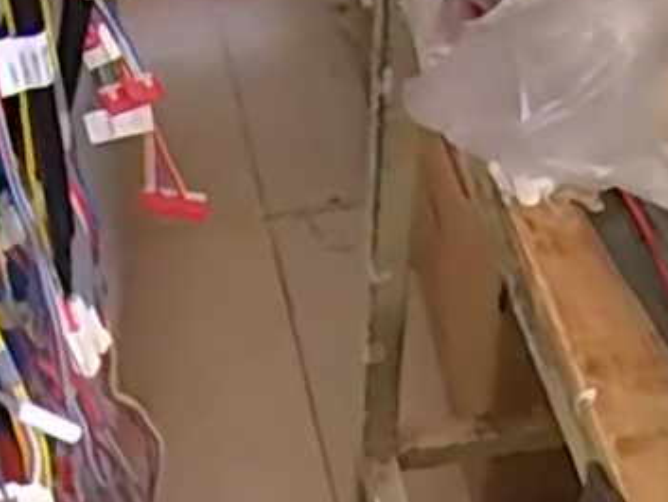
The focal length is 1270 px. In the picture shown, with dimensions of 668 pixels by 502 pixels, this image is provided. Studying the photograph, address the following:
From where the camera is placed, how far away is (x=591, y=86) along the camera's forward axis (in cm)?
44.1

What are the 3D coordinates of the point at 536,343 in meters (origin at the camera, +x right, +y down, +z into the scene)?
(0.088, 0.040, 0.542)

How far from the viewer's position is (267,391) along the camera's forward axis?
59.88 inches

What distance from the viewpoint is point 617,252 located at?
1.773 ft

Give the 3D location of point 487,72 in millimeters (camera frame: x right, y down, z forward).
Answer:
(58, -67, 474)

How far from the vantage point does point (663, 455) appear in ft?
1.510

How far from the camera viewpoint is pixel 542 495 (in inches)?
52.05

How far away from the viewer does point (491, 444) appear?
1168mm

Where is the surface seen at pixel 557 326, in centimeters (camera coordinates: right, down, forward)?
(9.1, 3.1, 51.1)

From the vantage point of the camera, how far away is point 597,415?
1.552 feet

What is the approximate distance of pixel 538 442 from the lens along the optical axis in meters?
1.177

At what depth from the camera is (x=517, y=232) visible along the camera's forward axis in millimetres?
552
